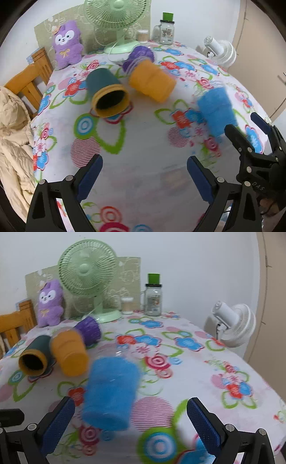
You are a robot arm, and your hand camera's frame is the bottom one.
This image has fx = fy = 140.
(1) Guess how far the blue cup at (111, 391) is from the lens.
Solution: The range from the camera to the blue cup at (111, 391) is 12.6 cm.
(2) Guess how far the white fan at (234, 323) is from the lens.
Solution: The range from the camera to the white fan at (234, 323) is 63.9 cm.
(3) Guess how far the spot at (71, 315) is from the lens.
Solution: The range from the camera to the spot at (71, 315) is 60.7 cm.
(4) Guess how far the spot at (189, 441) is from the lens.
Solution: The range from the camera to the spot at (189, 441) is 12.6 cm.
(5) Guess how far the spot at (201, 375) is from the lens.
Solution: The range from the camera to the spot at (201, 375) is 23.7 cm.
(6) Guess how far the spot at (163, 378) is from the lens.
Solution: The range from the camera to the spot at (163, 378) is 22.9 cm.
